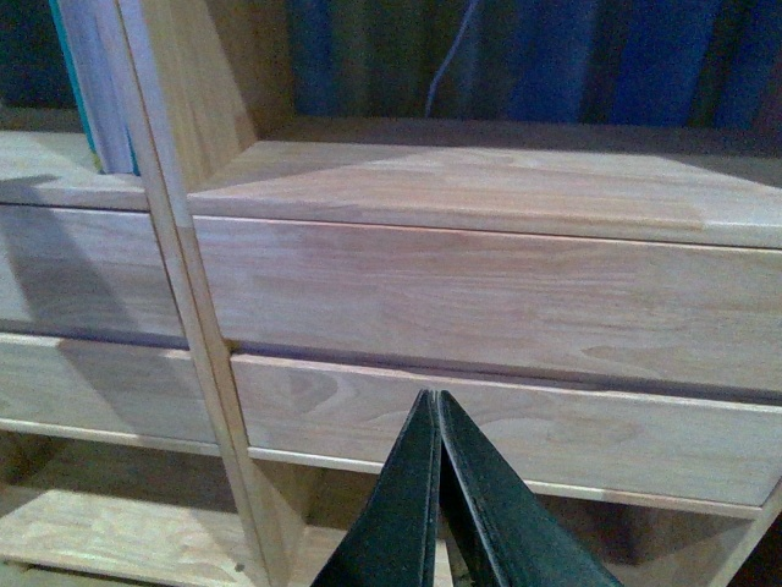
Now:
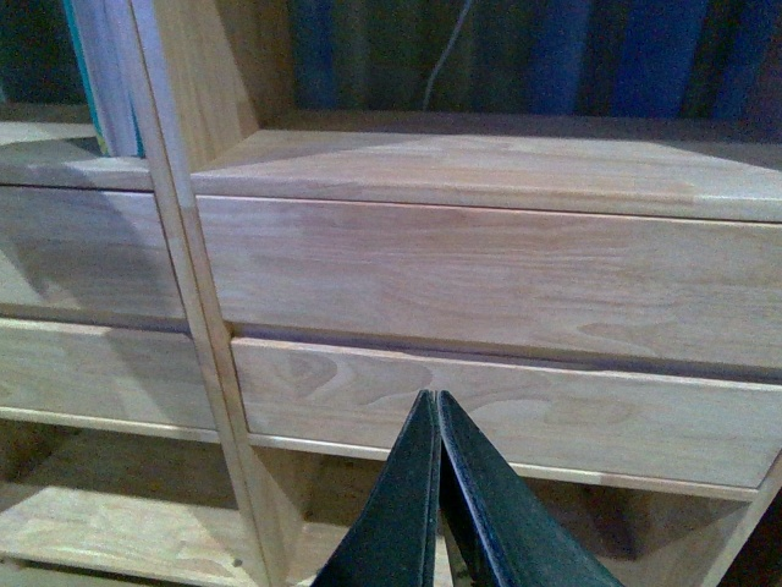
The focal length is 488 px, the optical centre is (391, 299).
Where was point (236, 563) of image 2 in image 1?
[238, 567]
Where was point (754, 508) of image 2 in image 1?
[757, 525]
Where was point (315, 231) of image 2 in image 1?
[315, 253]
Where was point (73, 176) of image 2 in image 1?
[68, 196]
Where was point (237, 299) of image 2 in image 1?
[236, 318]
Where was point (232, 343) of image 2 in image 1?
[232, 360]
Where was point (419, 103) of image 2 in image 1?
[421, 108]
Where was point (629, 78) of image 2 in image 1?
[636, 83]
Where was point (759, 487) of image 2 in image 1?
[762, 505]
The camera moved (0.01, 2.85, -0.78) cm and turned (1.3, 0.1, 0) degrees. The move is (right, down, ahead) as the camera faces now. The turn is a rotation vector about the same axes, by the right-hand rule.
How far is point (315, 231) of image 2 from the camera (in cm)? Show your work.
Same point in image 1: (315, 253)
Lens distortion: small
Corrected for the turn = (315, 253) rotated by (-1.3, -0.1, 0) degrees = (314, 264)
Parallax in y = 264 - 231 = 33 px
Pixels from centre = 264 - 299 = -35 px
Depth = (focal length * move down - pixels from centre * move ahead) / parallax = (488 * 2.85 - (-35) * (-0.78)) / 33 = (1390.8 - 27.3) / 33 = 1363.5 / 33 = 41.3 cm
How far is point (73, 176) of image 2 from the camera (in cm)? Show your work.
Same point in image 1: (68, 196)
Lens distortion: small
Corrected for the turn = (68, 196) rotated by (-1.3, -0.1, 0) degrees = (68, 207)
Parallax in y = 207 - 176 = 31 px
Pixels from centre = 207 - 299 = -92 px
Depth = (focal length * move down - pixels from centre * move ahead) / parallax = (488 * 2.85 - (-92) * (-0.78)) / 31 = (1390.8 - 71.76) / 31 = 1319.04 / 31 = 42.5 cm
